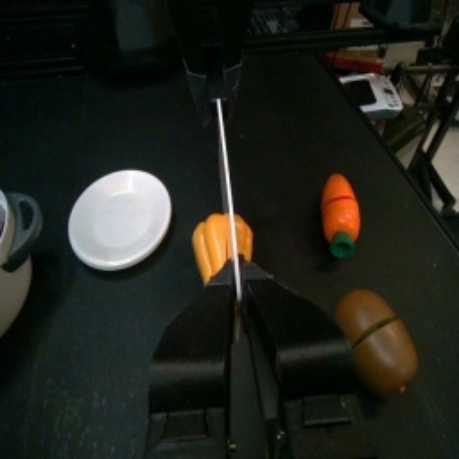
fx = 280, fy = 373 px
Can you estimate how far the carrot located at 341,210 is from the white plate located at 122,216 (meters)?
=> 0.23
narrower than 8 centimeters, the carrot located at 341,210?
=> yep
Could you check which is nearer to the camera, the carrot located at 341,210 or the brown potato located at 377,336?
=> brown potato
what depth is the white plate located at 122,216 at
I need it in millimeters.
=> 311
